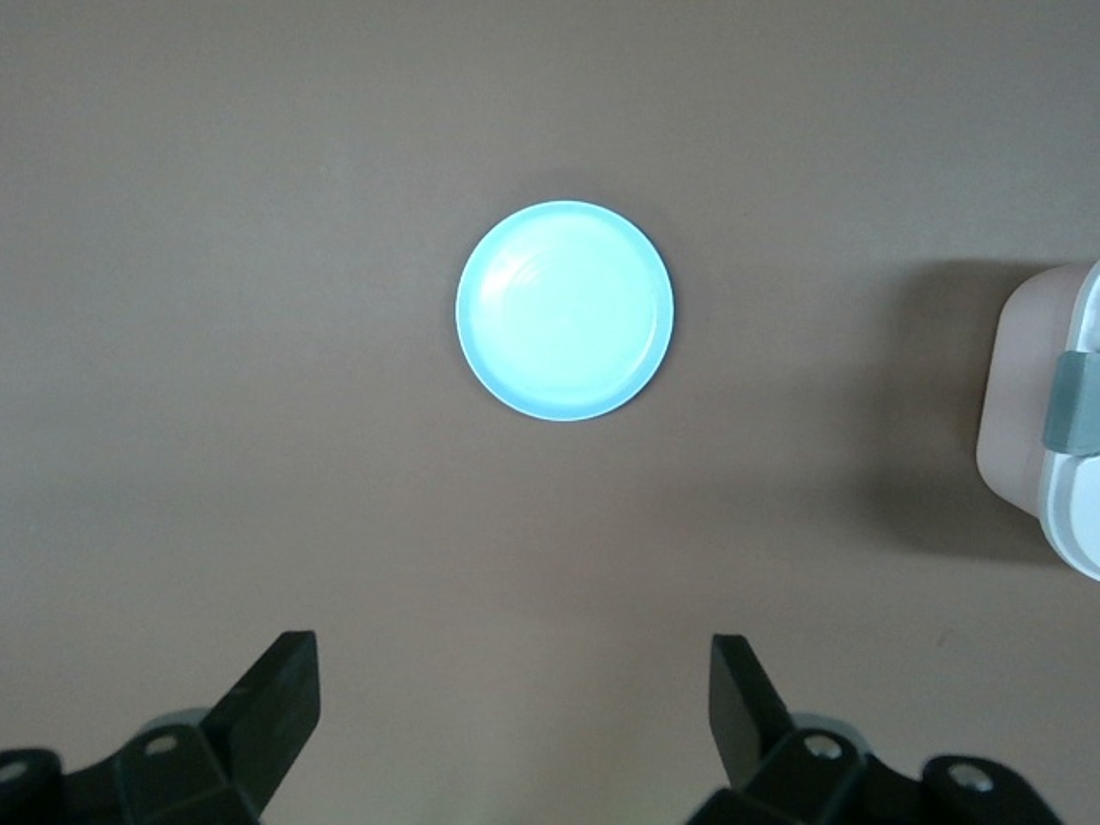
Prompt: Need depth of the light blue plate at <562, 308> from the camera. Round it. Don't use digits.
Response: Twenty-three inches

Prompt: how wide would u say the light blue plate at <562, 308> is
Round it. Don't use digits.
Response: Seven inches

